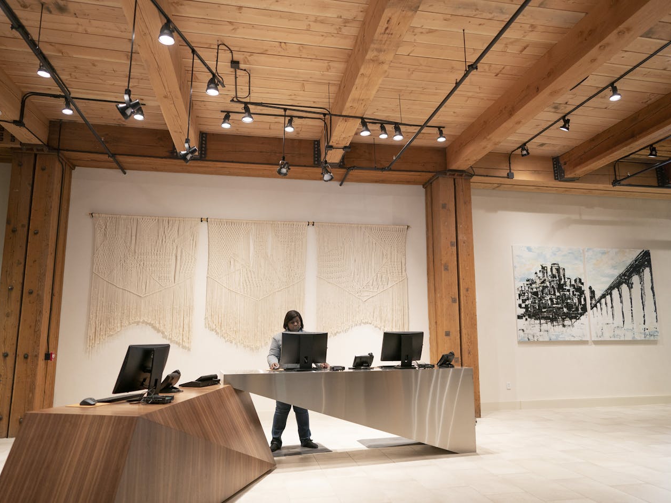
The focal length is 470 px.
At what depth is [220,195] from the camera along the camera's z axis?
731 centimetres

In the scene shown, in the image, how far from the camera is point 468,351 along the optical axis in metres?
6.99

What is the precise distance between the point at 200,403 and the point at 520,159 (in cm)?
641

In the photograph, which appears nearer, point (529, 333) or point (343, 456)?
point (343, 456)

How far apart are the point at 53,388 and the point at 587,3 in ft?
25.3

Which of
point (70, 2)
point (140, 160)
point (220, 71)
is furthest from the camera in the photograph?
point (140, 160)

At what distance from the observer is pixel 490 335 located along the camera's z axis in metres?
7.70

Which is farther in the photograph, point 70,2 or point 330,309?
point 330,309

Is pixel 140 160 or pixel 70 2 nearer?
pixel 70 2

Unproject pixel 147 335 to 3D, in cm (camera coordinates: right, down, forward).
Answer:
(-268, 120, 677)

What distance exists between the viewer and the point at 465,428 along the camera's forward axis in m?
4.98

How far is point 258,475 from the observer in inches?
163

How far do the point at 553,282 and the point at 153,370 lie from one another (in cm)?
681

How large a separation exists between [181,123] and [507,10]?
3710mm

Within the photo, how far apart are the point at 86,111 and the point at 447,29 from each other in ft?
15.5

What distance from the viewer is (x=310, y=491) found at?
3.80 metres

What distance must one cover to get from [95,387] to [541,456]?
5729mm

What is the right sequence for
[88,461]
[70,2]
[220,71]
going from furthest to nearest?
[220,71] > [70,2] > [88,461]

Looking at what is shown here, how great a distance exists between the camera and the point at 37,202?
6311 mm

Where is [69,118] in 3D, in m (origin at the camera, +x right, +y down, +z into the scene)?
(-3.62, -1.82, 6.50)

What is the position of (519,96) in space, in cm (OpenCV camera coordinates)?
(213, -179, 535)

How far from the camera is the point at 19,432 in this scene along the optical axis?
107 inches

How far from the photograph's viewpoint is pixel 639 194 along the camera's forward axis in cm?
846
